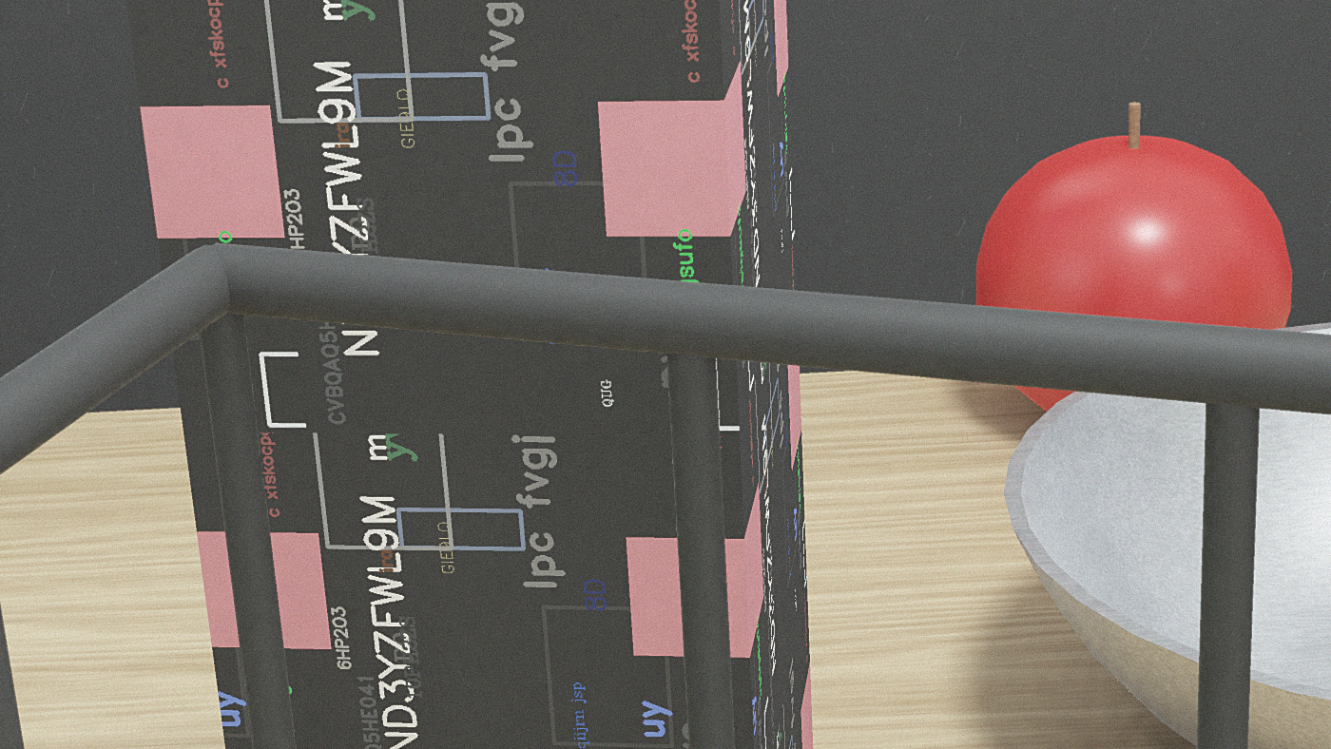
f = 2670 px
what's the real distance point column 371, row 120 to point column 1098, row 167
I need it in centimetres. 31.3cm
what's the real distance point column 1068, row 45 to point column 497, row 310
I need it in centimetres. 69.4cm
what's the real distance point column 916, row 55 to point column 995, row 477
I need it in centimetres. 34.6cm
